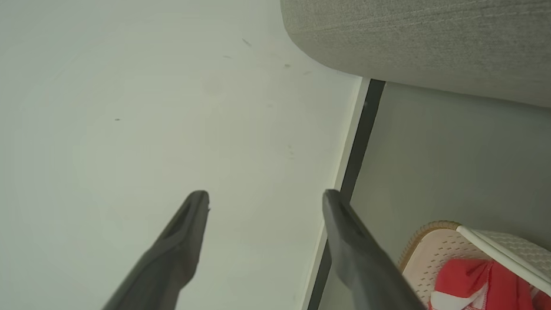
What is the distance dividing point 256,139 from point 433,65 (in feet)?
1.575

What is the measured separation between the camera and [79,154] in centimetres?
60.1

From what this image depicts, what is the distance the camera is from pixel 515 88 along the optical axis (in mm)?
208

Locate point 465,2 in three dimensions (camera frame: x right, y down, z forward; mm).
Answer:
(109, -88, 174)

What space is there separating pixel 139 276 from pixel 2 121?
0.679m

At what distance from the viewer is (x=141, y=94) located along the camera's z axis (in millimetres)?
597

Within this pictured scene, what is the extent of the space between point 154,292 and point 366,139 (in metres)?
0.738

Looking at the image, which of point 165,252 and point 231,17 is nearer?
point 165,252

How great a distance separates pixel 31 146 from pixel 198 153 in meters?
0.327

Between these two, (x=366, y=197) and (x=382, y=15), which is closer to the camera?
(x=382, y=15)

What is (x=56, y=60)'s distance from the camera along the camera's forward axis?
539 mm

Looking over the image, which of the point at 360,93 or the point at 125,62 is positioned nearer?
the point at 125,62

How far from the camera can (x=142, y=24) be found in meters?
0.558

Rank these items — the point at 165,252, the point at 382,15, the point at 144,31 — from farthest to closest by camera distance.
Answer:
the point at 144,31
the point at 382,15
the point at 165,252

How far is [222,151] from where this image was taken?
68.0 cm

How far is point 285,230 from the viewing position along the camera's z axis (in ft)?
2.644

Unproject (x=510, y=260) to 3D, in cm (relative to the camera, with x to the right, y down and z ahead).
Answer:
(24.0, 10.7, 27.7)

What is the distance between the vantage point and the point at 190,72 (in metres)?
0.606

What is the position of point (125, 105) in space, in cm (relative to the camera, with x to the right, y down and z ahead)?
(-30.3, -10.0, 59.5)

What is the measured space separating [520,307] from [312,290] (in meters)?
0.649

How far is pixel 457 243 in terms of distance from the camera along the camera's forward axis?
1.341 feet

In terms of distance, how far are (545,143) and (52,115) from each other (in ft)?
2.703

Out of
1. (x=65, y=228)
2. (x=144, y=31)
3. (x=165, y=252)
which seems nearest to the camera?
(x=165, y=252)
